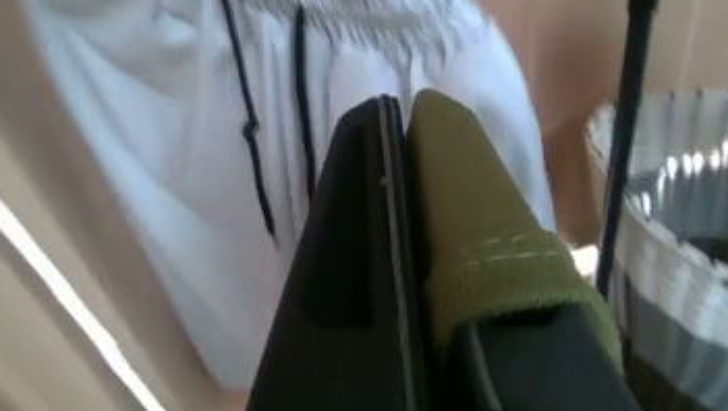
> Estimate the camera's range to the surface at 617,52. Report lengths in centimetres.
89.9
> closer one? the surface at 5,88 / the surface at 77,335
surface at 5,88
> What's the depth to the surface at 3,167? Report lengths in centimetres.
54.1
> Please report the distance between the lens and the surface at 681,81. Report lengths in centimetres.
101.9
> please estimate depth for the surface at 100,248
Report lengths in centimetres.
64.7
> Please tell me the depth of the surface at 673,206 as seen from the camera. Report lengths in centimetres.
98.0
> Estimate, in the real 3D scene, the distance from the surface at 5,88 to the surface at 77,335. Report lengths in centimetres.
30.1
